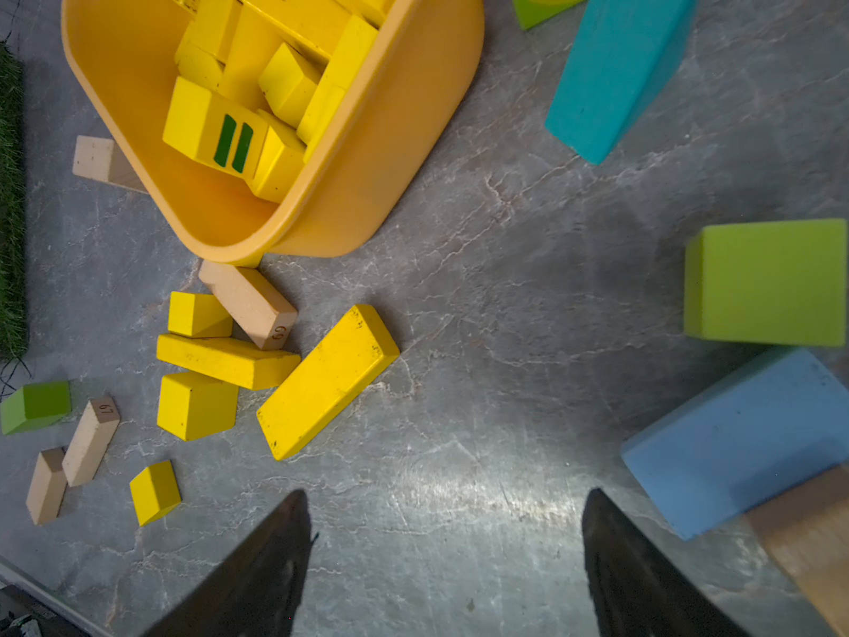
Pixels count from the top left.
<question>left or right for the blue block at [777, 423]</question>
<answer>right</answer>
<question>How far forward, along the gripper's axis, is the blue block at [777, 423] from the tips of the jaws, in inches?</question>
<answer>0.7 in</answer>
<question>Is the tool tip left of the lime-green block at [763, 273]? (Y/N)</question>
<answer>Y</answer>
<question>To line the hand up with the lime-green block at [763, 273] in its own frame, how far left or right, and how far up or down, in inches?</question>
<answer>right by 3.3 in / up by 2.1 in</answer>
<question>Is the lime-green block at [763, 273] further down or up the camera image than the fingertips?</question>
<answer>up</answer>
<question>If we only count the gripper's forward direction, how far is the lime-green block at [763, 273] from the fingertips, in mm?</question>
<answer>26 mm</answer>
